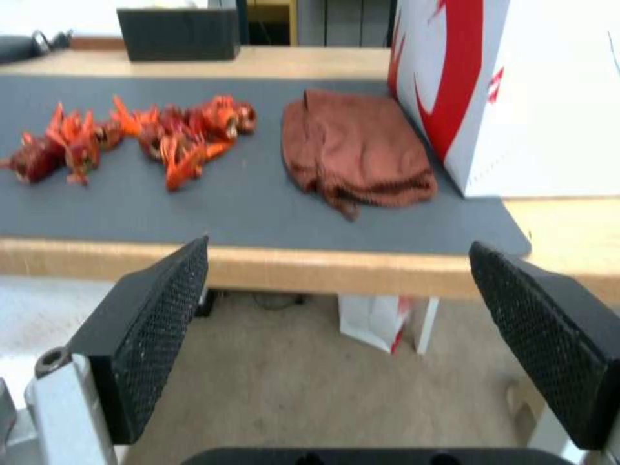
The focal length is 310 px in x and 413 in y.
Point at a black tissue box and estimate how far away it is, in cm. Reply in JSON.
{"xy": [157, 34], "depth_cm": 66.5}
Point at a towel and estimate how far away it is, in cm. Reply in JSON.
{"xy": [352, 149], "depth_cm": 34.1}
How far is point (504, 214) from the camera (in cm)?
27.6
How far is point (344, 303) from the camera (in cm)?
114.1
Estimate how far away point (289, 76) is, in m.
0.605
